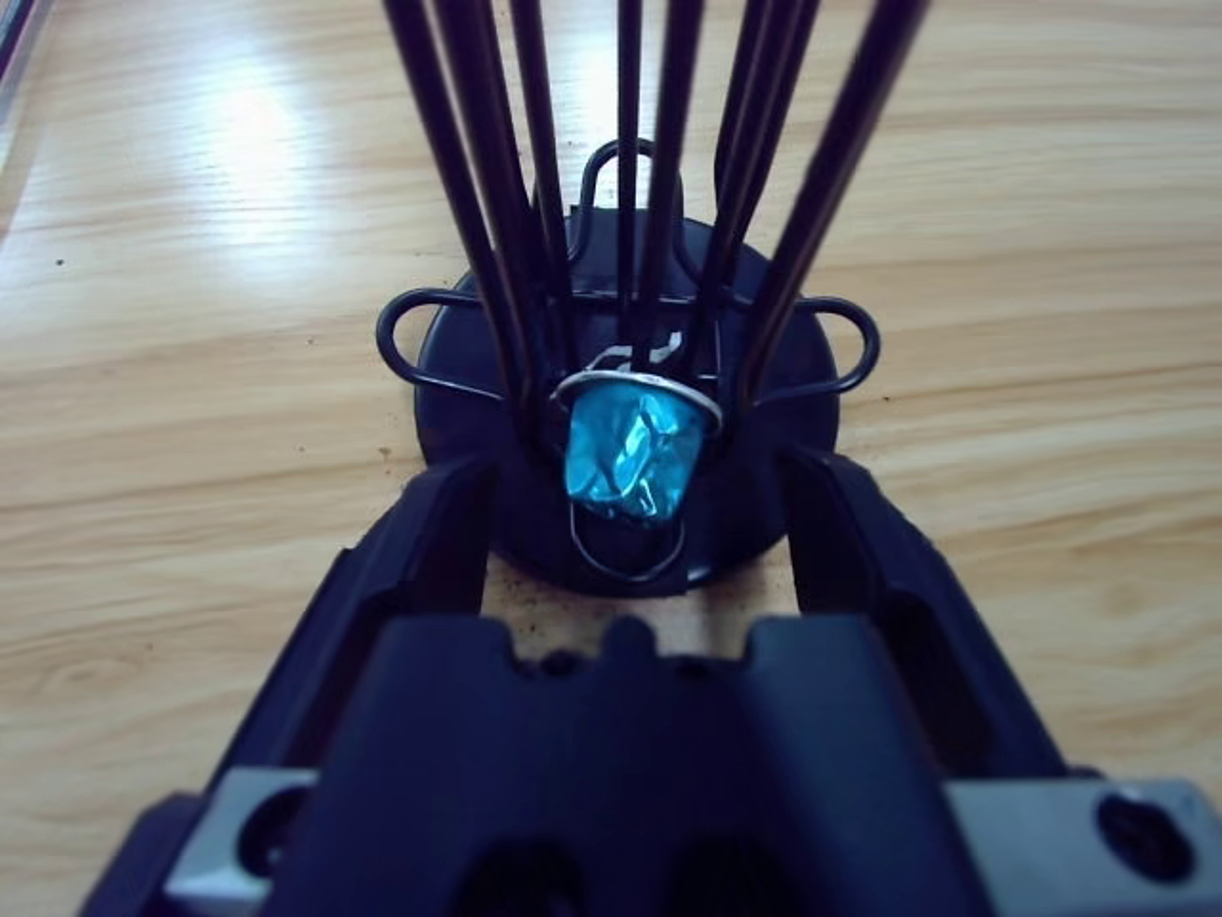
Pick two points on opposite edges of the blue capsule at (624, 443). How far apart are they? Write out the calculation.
Physical size ~ 2.9 cm
Edge pixels: (597, 512), (651, 375)
Size in the image = sqrt((651 - 597)**2 + (512 - 375)**2) = 147 px
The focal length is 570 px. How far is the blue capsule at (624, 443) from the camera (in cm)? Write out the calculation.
Depth = focal length * physical size / size in the image = 570 * 2.9 / 147 = 11.2 cm
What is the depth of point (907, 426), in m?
0.156
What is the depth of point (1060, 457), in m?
0.155
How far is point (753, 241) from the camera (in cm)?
17.3
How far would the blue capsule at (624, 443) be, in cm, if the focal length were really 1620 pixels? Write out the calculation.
Depth = focal length * physical size / size in the image = 1620 * 2.9 / 147 = 32.0 cm
